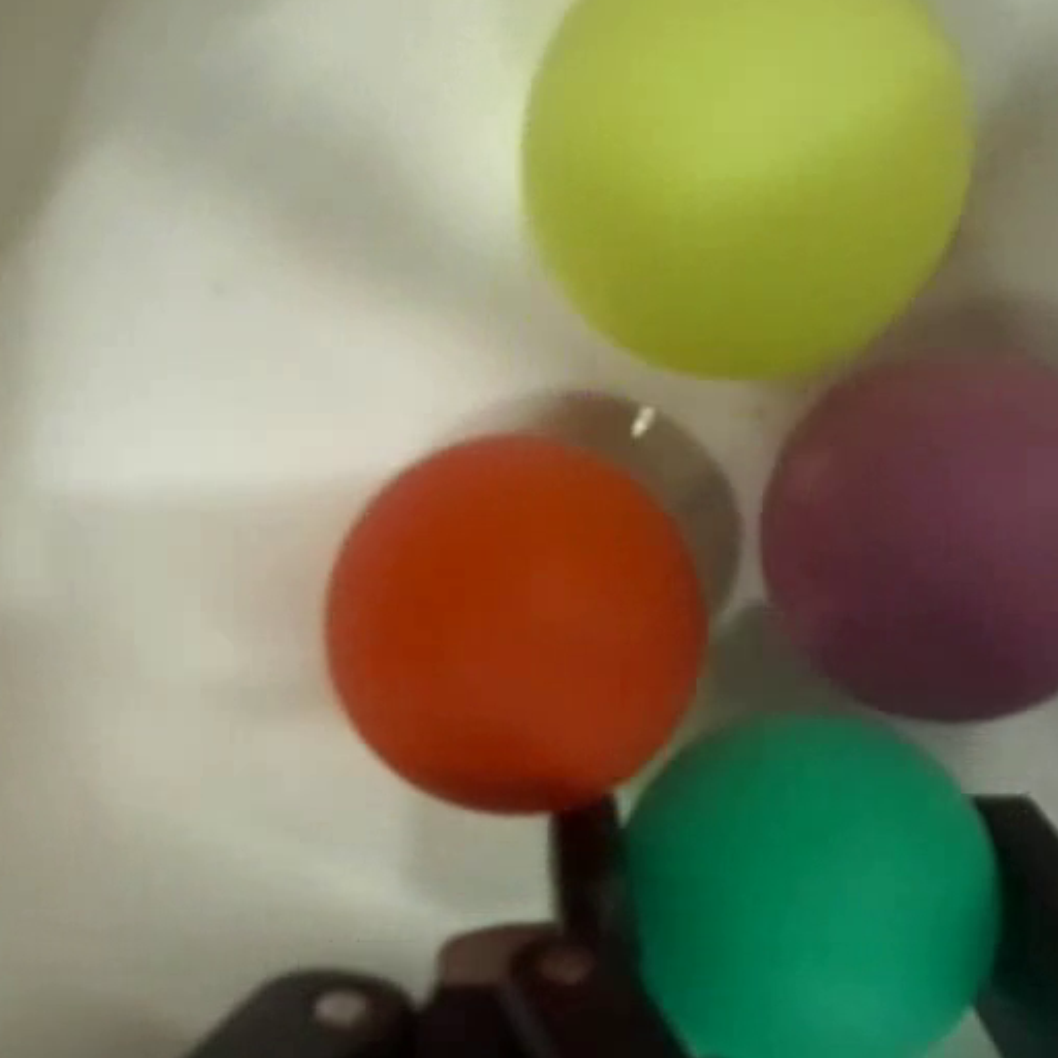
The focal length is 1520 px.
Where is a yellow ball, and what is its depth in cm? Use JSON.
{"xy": [744, 162], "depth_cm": 12.1}
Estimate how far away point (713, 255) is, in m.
0.12
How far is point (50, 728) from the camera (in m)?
0.15
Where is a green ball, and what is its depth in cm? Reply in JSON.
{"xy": [808, 906], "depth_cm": 13.8}
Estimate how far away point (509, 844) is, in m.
0.18
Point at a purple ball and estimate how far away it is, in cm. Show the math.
Pixel: (955, 540)
Endpoints: (957, 352), (957, 722)
Span in pixels = 722 - 352 = 370 px
Physical span ≈ 3.6 cm
Distance from the camera = focal length * physical span / span in pixels = 1520 * 3.6 / 370 = 14.8 cm
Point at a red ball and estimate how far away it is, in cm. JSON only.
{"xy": [513, 627], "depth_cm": 13.7}
